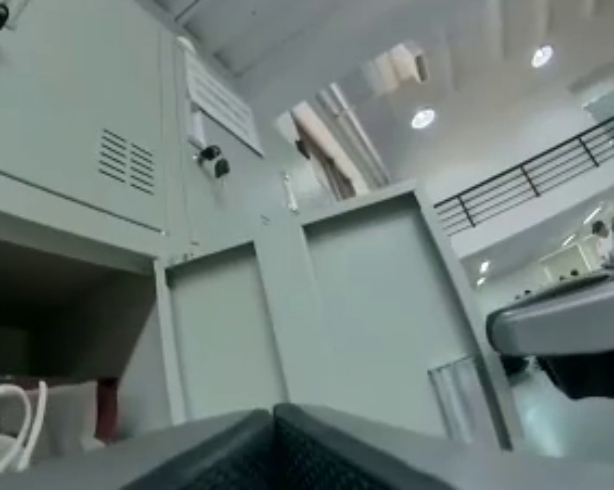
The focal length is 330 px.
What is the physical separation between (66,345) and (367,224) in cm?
41.5

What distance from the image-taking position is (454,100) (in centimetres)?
660.5

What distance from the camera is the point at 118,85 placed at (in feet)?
1.069

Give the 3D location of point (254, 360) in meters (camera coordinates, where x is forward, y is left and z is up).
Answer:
(0.261, 0.042, -0.097)

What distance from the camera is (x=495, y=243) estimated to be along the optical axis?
640.2cm

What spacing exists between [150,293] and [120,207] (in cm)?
10.0

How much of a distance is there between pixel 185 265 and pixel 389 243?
0.183 m

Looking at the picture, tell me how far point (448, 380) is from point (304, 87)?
175.4 centimetres

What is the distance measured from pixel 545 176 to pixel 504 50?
2.770 meters

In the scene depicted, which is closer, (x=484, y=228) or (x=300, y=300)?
(x=300, y=300)

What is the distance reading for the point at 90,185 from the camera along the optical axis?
24.5 cm

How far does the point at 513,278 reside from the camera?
7.400m

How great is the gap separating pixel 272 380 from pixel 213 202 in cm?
25.2

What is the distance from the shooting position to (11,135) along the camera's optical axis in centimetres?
18.7

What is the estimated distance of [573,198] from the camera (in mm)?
5853

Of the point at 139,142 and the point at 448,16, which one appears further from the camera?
the point at 448,16

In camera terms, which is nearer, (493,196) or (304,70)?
(304,70)

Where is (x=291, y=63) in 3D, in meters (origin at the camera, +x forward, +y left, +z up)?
(1.609, 0.068, 0.965)

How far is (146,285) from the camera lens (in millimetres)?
322

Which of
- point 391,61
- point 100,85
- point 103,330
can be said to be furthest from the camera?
point 391,61

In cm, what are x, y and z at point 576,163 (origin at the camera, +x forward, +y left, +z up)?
(588.9, -572.6, 168.6)

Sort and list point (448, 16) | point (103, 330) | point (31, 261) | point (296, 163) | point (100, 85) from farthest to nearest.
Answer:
point (448, 16), point (296, 163), point (103, 330), point (100, 85), point (31, 261)

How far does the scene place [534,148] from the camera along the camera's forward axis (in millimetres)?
6143
